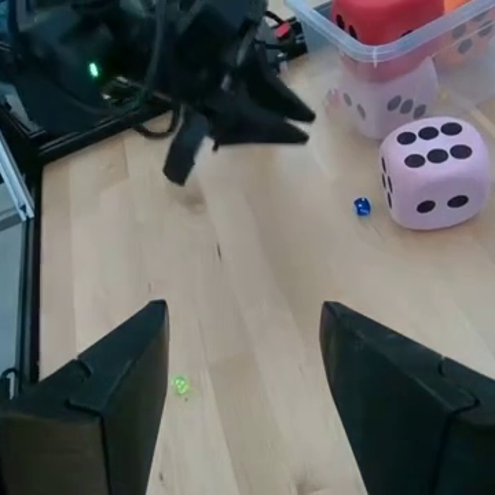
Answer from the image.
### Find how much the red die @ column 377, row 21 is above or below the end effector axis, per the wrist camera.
Up by 104mm

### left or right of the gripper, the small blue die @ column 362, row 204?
Right

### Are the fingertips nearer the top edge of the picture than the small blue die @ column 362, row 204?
No

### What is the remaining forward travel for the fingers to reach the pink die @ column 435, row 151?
302mm

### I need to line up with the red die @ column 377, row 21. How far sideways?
Right by 143mm

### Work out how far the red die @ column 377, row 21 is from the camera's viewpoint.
402mm

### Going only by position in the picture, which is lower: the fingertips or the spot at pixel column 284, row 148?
The fingertips

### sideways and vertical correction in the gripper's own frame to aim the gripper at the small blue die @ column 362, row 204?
Right by 152mm / down by 70mm

